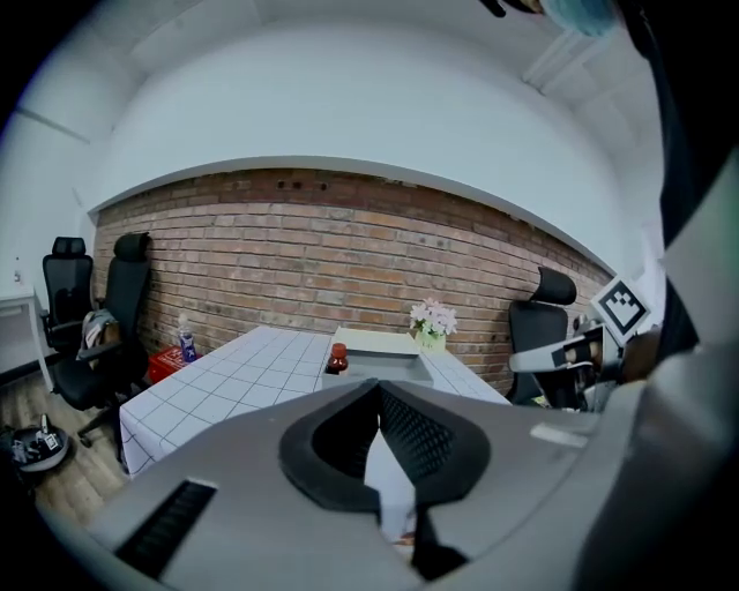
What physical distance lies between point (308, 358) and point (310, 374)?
9.2 cm

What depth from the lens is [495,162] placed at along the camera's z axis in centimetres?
56.7

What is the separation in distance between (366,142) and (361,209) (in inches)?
10.38

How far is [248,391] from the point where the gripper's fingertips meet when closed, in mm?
349

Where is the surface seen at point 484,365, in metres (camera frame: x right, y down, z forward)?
(0.608, 0.379, 0.811)

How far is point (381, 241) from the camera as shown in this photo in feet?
2.314

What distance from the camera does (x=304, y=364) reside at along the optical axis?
0.449 m

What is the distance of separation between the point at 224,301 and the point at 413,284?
0.867 meters

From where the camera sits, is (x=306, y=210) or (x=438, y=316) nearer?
(x=438, y=316)

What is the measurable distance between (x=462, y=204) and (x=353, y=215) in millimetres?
514

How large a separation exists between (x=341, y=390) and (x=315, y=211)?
736 millimetres

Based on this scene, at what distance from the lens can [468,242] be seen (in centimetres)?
73.9

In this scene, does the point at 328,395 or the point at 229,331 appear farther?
the point at 229,331

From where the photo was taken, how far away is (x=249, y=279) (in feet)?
2.199

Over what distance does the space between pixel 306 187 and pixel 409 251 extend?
524mm

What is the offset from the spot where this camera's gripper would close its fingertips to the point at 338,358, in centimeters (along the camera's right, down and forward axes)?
(-7.7, 7.8, 23.8)

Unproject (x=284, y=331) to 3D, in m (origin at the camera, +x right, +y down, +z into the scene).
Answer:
(-0.359, 0.150, 0.665)

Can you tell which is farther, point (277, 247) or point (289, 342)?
point (277, 247)

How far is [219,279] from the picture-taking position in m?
0.656

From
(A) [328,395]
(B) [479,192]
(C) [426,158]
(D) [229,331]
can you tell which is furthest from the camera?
(D) [229,331]

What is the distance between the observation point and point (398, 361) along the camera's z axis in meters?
0.474

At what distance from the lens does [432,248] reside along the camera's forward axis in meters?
0.726

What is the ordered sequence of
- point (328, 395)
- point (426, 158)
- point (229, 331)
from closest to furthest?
1. point (328, 395)
2. point (426, 158)
3. point (229, 331)

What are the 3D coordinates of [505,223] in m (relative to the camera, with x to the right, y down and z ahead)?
(0.699, -0.379, 0.746)

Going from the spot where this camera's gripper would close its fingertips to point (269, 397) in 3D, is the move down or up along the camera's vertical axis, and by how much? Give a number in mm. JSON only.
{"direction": "down", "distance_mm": 152}

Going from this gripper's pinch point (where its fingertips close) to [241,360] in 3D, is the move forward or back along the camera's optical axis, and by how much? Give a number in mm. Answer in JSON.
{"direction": "forward", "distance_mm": 282}

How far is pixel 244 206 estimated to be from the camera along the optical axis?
0.636 m
